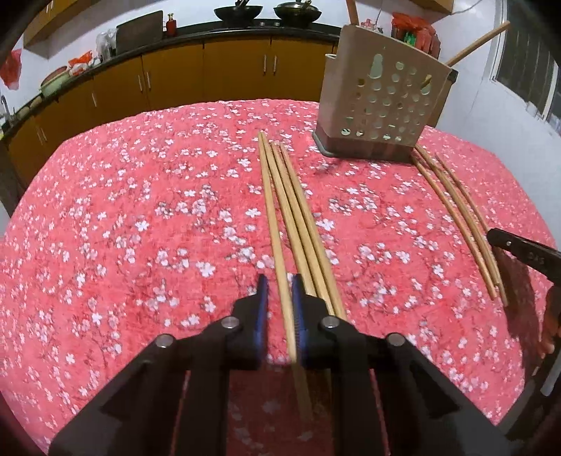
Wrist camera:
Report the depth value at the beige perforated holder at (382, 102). about 16.9 cm
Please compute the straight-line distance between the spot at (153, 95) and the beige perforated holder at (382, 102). about 135.9 cm
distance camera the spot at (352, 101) about 16.9 cm
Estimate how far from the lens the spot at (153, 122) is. about 25.8 cm
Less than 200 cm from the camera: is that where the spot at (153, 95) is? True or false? true
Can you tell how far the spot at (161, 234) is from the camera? about 14.5 cm
